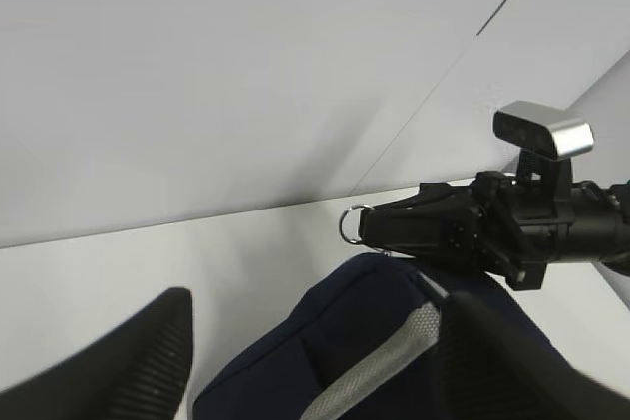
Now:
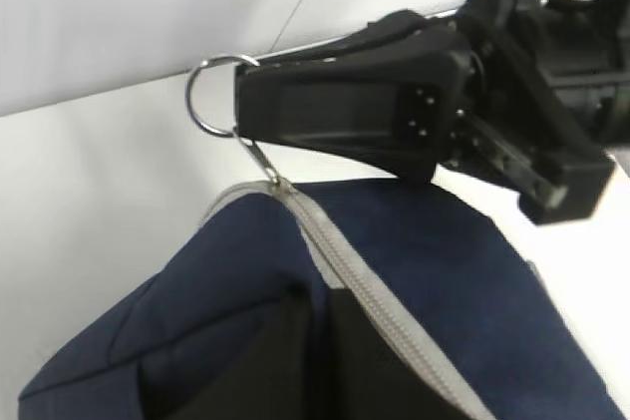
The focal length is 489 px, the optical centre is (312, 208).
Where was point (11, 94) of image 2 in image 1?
[195, 210]
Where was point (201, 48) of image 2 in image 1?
[306, 191]
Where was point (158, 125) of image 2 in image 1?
[277, 238]
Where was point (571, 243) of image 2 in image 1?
[587, 362]
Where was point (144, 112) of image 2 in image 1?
[268, 229]
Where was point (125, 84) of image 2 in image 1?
[255, 211]
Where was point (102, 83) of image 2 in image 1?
[244, 209]
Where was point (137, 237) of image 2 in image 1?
[264, 309]
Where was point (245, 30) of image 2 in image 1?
[335, 181]
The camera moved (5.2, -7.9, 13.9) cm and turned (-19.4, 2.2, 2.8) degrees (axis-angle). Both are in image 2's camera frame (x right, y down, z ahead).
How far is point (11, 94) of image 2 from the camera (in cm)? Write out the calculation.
Match in image 1: (195, 210)
Lens distortion: small
Without the rotation = (195, 210) rotated by (19.4, -2.2, -2.8) degrees = (164, 44)
Disparity in x = 164 - 11 = 153 px
Pixels from centre = 164 - 312 = -148 px
Depth = (focal length · move right - pixels from centre · move ahead) / disparity = (489 · 5.2 - (-148) · 13.9) / 153 = (2542.8 - (-2057.2)) / 153 = 4600 / 153 = 30.1 cm
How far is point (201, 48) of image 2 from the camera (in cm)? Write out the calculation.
Match in image 1: (306, 191)
Lens distortion: small
Without the rotation = (306, 191) rotated by (19.4, -2.2, -2.8) degrees = (281, 17)
Disparity in x = 281 - 201 = 80 px
Pixels from centre = 281 - 312 = -31 px
Depth = (focal length · move right - pixels from centre · move ahead) / disparity = (489 · 5.2 - (-31) · 13.9) / 80 = (2542.8 - (-430.9)) / 80 = 2973.7 / 80 = 37.2 cm
